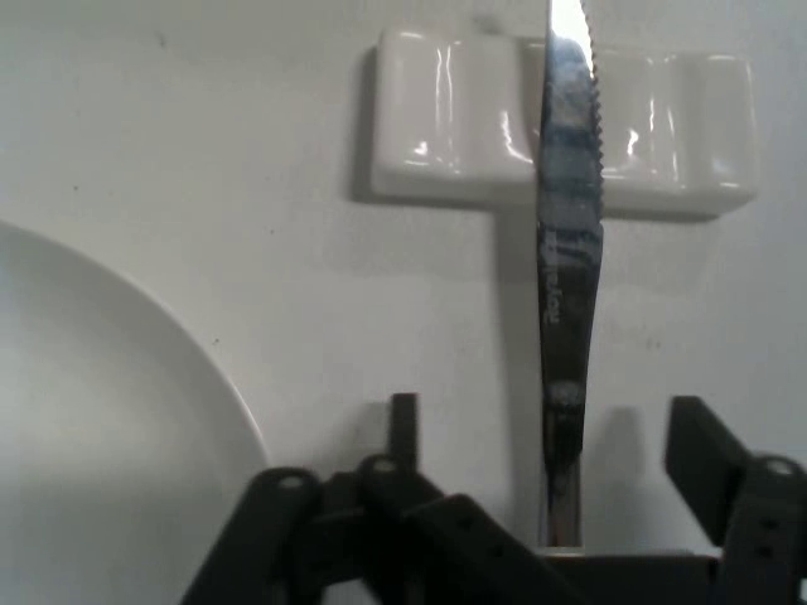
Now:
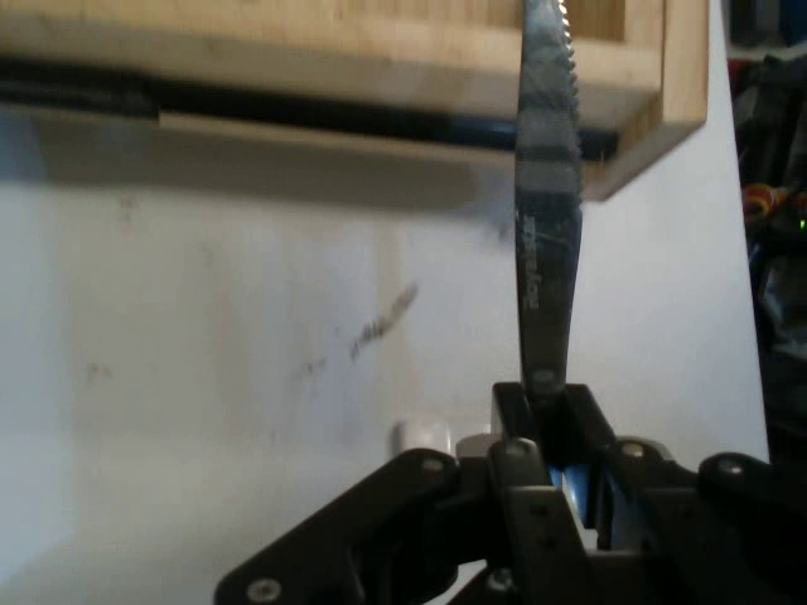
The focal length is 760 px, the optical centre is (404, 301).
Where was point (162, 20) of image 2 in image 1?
out of view
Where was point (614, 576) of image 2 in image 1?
on the gripper
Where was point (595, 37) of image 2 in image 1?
out of view
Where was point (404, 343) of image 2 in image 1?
out of view
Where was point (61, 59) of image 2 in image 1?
out of view
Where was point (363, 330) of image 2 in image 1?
out of view
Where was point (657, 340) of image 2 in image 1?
out of view
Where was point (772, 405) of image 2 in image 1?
out of view
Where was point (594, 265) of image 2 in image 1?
out of view
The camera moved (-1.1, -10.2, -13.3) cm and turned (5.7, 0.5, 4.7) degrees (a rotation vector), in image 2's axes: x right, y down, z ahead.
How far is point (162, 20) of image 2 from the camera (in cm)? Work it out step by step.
Same point in image 1: out of view, so can't triangulate
Estimated depth ≈ 25.8 cm
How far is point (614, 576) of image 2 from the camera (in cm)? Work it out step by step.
Same point in image 1: it moves with the camera, so can't triangulate
Estimated depth ≈ 10.6 cm
